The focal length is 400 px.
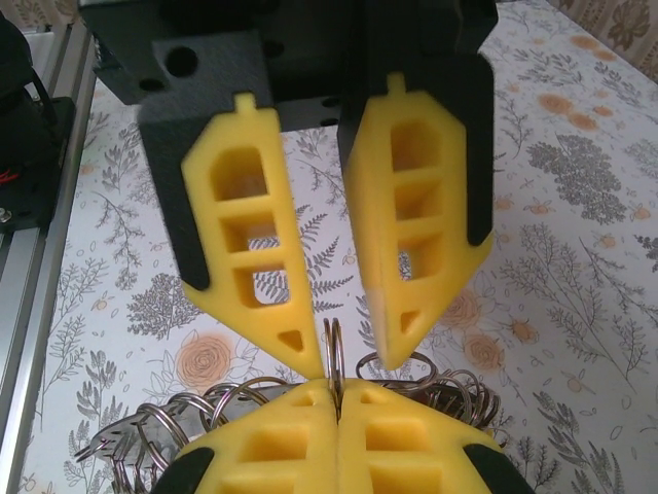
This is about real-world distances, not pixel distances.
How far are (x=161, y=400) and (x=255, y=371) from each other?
0.07 metres

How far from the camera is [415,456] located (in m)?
0.06

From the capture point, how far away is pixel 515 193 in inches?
15.48

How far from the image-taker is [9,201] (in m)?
0.37

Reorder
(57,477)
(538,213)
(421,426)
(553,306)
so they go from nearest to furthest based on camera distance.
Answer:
(421,426), (57,477), (553,306), (538,213)

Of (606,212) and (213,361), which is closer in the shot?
(213,361)

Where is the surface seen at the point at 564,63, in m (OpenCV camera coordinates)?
(0.319, -0.251, 0.544)

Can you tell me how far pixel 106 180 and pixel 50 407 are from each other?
22.2cm

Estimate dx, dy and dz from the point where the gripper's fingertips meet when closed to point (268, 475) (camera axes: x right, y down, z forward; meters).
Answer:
(-0.010, -0.003, -0.036)

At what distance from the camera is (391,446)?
0.07 meters

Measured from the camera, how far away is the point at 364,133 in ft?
0.29

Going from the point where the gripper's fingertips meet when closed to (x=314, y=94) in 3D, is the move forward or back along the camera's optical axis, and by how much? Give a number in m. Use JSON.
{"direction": "forward", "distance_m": 0.021}

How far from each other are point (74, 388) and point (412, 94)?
0.30m

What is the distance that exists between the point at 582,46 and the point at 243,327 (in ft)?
2.25

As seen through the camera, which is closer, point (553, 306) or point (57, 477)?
point (57, 477)

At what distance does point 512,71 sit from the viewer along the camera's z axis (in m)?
0.53

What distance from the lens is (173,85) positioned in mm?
78

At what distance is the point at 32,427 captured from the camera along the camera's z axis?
0.26m

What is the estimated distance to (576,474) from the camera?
0.811 feet

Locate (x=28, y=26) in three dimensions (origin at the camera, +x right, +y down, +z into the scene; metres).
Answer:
(-0.449, -0.325, 0.588)

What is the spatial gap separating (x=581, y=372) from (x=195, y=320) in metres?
0.29

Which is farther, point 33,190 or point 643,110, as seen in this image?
point 643,110

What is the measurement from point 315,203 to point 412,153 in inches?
11.59

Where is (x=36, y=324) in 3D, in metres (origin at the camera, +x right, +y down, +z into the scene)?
(-0.228, 0.060, 0.306)

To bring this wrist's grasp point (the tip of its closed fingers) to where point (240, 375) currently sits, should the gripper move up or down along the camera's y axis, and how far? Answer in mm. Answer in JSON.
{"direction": "down", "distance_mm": 55}

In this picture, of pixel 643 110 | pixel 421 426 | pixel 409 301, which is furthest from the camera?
pixel 643 110

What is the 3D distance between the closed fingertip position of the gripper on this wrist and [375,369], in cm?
20.3
